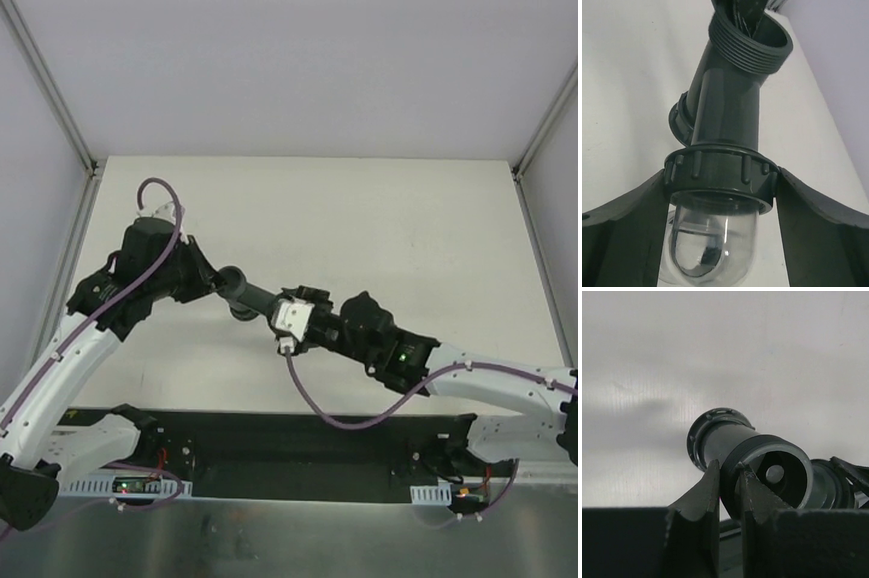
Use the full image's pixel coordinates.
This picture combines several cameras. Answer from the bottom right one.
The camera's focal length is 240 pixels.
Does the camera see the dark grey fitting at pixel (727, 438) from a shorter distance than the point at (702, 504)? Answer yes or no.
No.

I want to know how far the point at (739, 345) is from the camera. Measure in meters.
It's about 0.386 m away.

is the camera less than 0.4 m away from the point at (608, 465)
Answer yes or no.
Yes.

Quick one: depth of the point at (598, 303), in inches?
Roughly 11.2 in.

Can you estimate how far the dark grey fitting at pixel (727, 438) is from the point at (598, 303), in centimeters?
I'd say 25.6 cm.

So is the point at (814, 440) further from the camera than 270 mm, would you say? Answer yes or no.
Yes.

